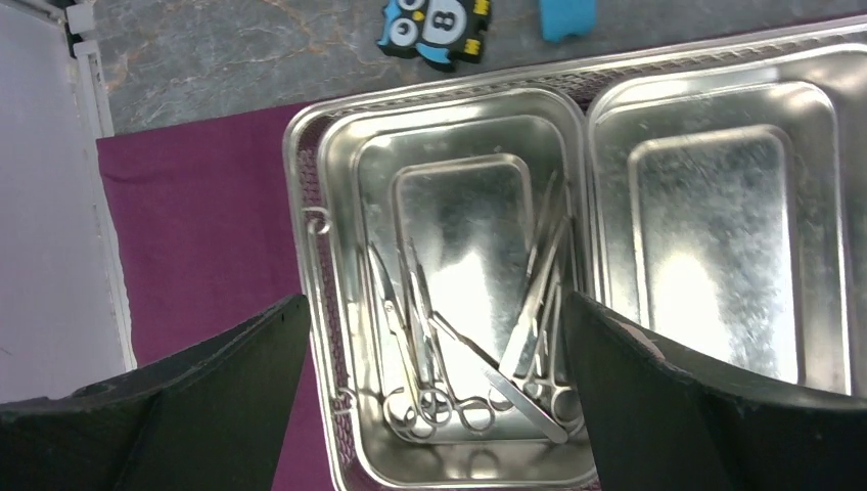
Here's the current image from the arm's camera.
Operator check: the purple cloth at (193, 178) left or right of TCP?
Answer: left
Tool tip moves 7.7 centimetres along its heading. Still short of the purple cloth afterwards? True or false?
Answer: true
